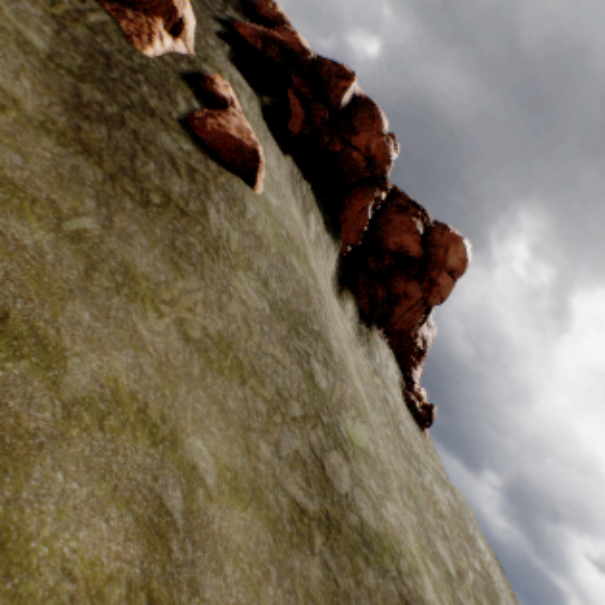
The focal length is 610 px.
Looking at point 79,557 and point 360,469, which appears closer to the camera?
point 79,557

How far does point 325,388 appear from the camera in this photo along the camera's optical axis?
19.1 metres

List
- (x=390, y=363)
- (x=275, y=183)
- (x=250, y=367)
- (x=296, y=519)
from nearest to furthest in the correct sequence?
(x=296, y=519), (x=250, y=367), (x=275, y=183), (x=390, y=363)

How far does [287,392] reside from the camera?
1711 centimetres

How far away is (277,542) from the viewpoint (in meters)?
13.4

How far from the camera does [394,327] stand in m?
38.3

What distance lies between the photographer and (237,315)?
16257mm

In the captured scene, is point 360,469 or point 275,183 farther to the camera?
point 275,183

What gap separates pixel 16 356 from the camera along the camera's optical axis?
30.0 feet

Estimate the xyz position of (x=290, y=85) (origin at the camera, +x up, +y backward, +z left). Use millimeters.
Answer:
(9799, -28228, 467)

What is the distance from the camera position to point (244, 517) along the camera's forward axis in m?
12.8

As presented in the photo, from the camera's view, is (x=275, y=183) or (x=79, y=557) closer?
(x=79, y=557)

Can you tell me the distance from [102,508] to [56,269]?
424cm

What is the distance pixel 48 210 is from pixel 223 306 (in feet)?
16.9

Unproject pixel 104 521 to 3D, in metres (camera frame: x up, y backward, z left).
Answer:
(-3.22, -9.09, 2.88)

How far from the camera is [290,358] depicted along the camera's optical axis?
59.6 feet

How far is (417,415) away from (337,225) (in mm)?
13293

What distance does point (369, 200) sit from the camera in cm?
3049

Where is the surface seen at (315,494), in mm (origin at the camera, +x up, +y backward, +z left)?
(-4955, -15672, -367)

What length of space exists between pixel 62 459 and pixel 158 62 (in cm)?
1522

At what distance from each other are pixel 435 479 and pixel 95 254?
25.4 metres

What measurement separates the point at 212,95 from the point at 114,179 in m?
7.96

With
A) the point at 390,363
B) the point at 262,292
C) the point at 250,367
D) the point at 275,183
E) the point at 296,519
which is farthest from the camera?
the point at 390,363
